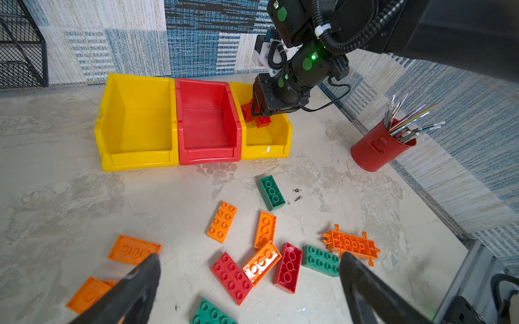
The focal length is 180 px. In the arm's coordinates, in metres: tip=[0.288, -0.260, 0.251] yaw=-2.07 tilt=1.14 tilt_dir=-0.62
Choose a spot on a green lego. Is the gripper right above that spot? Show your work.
Green lego: pixel (208, 309)
Going straight down, the gripper lands at: (207, 292)
Error right in the image ≈ 0.002 m
Error up in the image ≈ -0.020 m
Image right, in the arm's axes = (cos(yaw), sin(yaw)) = (cos(-2.07), sin(-2.07)) = (-0.479, -0.878)
Image up, in the arm's axes = (-sin(yaw), cos(yaw)) = (0.878, -0.479)
Move = error right × image right + error up × image up = 0.002 × (-0.479, -0.878) + (-0.020) × (0.878, -0.479) = (-0.019, 0.008) m
Target = tip + move = (0.288, -0.260) + (-0.019, 0.008) = (0.269, -0.252) m
Length of the move = √((-0.019)² + 0.008²) = 0.021 m
Lined up (within 0.02 m)? 0.021 ≥ 0.02, so no
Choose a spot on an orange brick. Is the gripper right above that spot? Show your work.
Orange brick: pixel (226, 213)
Going straight down, the gripper lands at: (207, 292)
Error right in the image ≈ 0.017 m
Error up in the image ≈ 0.113 m
Image right, in the arm's axes = (cos(yaw), sin(yaw)) = (cos(-2.07), sin(-2.07)) = (-0.479, -0.878)
Image up, in the arm's axes = (-sin(yaw), cos(yaw)) = (0.878, -0.479)
Move = error right × image right + error up × image up = 0.017 × (-0.479, -0.878) + 0.113 × (0.878, -0.479) = (0.091, -0.069) m
Target = tip + move = (0.288, -0.260) + (0.091, -0.069) = (0.379, -0.329) m
Length of the move = √(0.091² + (-0.069)²) = 0.114 m
Lined up (within 0.02 m)? 0.114 ≥ 0.02, so no
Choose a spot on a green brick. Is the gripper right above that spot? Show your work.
Green brick: pixel (319, 260)
Going straight down, the gripper lands at: (207, 292)
Error right in the image ≈ 0.188 m
Error up in the image ≈ 0.043 m
Image right, in the arm's axes = (cos(yaw), sin(yaw)) = (cos(-2.07), sin(-2.07)) = (-0.479, -0.878)
Image up, in the arm's axes = (-sin(yaw), cos(yaw)) = (0.878, -0.479)
Move = error right × image right + error up × image up = 0.188 × (-0.479, -0.878) + 0.043 × (0.878, -0.479) = (-0.052, -0.186) m
Target = tip + move = (0.288, -0.260) + (-0.052, -0.186) = (0.236, -0.446) m
Length of the move = √((-0.052)² + (-0.186)²) = 0.193 m
Lined up (within 0.02 m)? 0.193 ≥ 0.02, so no
